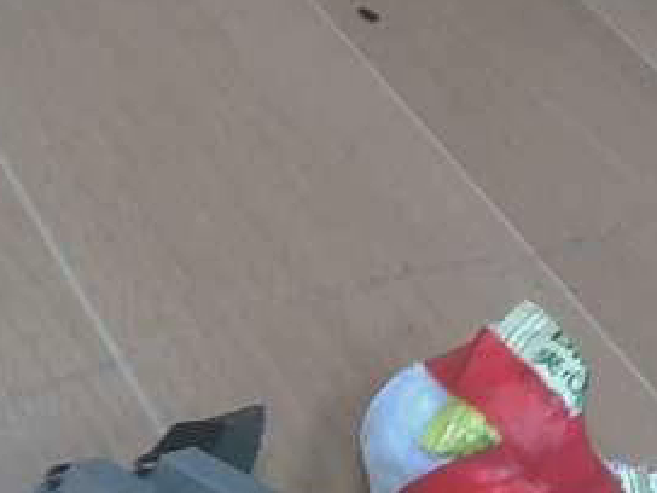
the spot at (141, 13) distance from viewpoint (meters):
0.352
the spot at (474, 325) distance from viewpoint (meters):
0.298
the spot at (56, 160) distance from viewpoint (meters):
0.298
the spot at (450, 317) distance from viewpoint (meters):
0.297
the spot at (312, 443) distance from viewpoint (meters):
0.258
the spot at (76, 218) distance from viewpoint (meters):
0.286
